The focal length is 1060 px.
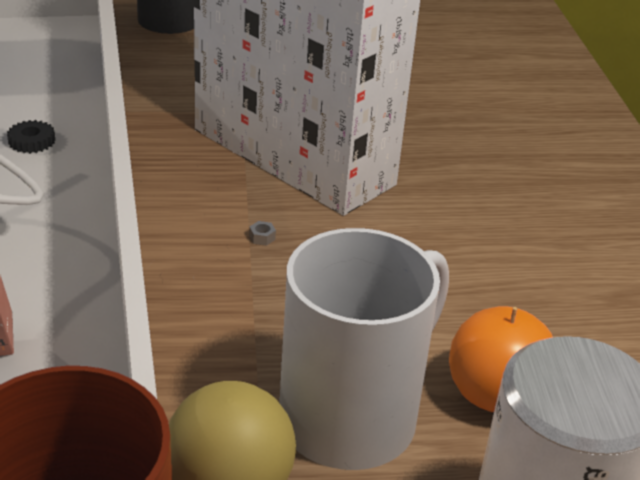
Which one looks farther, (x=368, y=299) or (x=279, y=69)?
(x=279, y=69)

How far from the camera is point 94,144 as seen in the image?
81.6 cm

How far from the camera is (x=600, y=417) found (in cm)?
46.6

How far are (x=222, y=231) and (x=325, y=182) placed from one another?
0.083 m

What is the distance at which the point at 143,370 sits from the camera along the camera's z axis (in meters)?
0.520

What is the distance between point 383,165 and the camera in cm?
77.4

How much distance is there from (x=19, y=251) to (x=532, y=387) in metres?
0.377

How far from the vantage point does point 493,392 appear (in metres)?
0.587

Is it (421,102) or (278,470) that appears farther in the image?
(421,102)

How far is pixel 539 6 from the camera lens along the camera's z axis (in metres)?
1.085

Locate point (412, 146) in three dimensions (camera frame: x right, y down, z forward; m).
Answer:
(0.074, -0.075, 0.849)

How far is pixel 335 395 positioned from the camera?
1.786 ft

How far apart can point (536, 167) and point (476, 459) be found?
31.7cm

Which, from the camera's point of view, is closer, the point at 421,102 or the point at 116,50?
the point at 116,50

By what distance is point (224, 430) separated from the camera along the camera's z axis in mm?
508

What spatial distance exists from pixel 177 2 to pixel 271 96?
0.249m

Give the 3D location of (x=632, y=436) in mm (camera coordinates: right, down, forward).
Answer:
(135, 85, 458)
